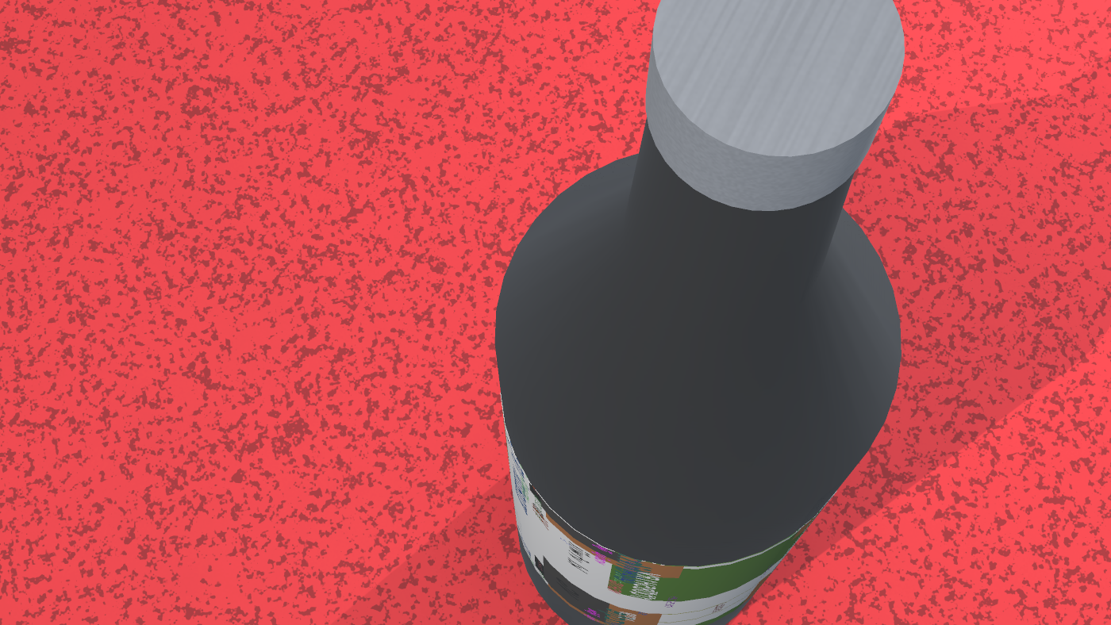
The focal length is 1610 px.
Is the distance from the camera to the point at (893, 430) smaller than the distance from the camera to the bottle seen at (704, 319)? no
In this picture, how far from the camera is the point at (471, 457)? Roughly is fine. The camera is 484 millimeters from the point at (471, 457).
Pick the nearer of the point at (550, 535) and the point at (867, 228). The point at (550, 535), I think.
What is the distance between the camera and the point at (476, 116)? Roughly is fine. Close to 519 millimeters.
